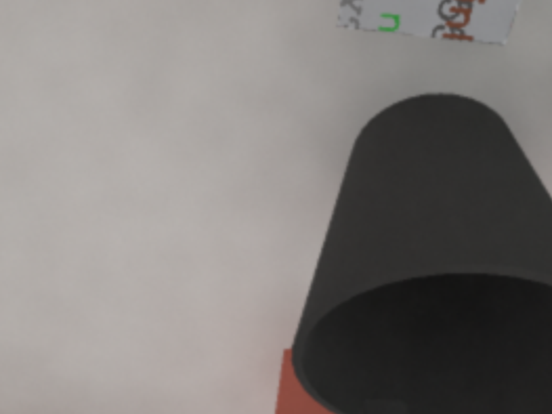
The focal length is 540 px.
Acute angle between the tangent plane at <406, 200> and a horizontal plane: 82°
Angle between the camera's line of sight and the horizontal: 46°
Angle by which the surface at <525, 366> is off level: 81°
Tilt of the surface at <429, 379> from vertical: 9°
